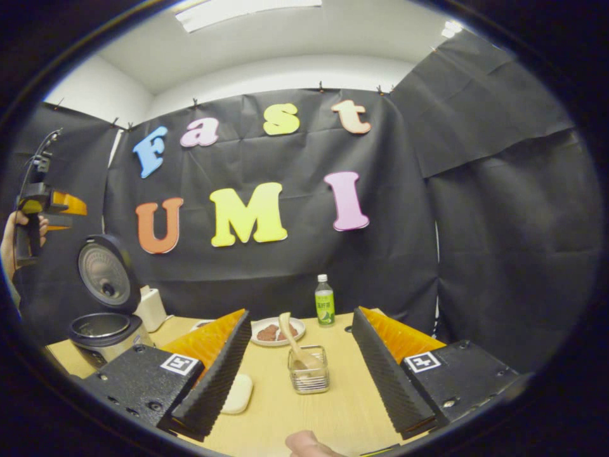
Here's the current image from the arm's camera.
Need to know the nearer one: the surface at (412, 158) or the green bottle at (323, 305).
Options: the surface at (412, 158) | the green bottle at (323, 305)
the green bottle at (323, 305)
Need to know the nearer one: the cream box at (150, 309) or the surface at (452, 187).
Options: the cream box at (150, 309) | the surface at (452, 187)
the cream box at (150, 309)
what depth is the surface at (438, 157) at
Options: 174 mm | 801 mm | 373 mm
801 mm
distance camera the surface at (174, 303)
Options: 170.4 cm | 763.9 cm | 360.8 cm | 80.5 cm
80.5 cm
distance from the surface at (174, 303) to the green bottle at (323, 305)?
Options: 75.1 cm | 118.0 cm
75.1 cm
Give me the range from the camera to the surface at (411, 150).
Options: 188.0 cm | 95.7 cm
95.7 cm
